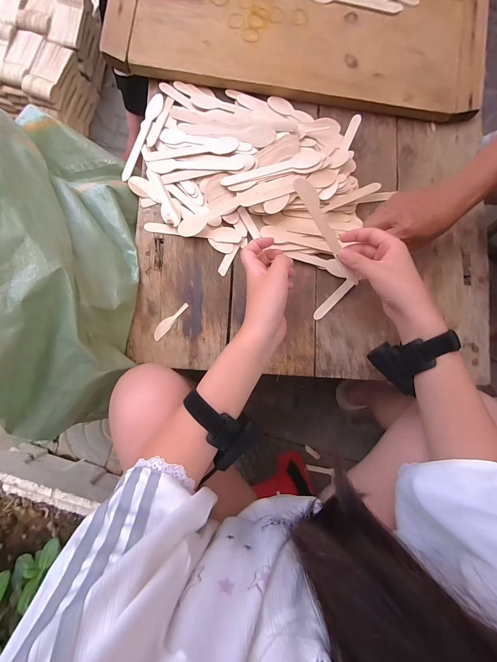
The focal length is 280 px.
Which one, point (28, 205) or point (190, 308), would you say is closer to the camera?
point (28, 205)

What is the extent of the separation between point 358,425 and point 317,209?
675mm

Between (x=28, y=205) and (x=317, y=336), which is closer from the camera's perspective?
(x=28, y=205)

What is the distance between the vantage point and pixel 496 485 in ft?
0.91

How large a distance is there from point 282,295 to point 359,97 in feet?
1.37

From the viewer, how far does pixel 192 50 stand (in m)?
0.46

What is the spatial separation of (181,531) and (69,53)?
1.14 meters

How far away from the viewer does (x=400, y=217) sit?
384 millimetres

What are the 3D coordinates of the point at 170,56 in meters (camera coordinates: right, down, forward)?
(-0.127, -0.446, 0.458)

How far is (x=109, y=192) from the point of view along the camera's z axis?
1.456 feet

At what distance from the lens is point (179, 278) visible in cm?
45.7

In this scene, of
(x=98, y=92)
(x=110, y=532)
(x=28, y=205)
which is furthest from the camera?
(x=98, y=92)

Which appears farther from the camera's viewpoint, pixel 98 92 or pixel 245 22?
pixel 98 92

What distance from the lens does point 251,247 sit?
14.30 inches

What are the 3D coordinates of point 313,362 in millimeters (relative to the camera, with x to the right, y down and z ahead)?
(102, 50, 443)

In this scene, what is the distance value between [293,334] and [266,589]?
0.31 metres

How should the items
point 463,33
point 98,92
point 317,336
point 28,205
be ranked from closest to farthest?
1. point 28,205
2. point 317,336
3. point 463,33
4. point 98,92

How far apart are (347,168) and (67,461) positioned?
951 millimetres

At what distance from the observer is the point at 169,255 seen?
0.46 metres

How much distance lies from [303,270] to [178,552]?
39.2 cm

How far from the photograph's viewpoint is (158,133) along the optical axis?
0.47 meters

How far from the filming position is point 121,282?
413 mm

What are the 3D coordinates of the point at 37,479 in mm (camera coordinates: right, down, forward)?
(-474, 333, 634)
